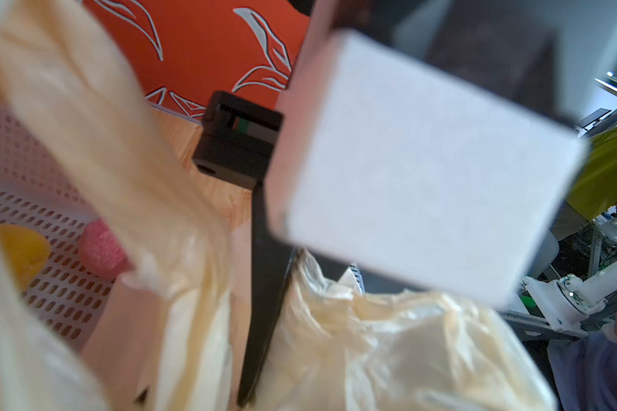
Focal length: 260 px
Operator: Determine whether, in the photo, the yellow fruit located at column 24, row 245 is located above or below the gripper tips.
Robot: Above.
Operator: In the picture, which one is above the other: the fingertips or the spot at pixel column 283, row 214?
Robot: The spot at pixel column 283, row 214.
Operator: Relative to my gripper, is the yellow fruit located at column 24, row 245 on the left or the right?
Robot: Left.
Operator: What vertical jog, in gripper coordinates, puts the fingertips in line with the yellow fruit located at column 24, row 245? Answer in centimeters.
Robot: Down by 7.8 cm.
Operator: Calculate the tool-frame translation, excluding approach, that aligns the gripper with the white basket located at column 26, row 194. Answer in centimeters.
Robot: Left by 36.8 cm; down by 7.2 cm.
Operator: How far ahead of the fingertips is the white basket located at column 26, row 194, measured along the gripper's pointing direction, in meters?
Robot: About 0.245 m.
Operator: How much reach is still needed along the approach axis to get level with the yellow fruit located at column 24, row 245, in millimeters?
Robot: About 152 mm.
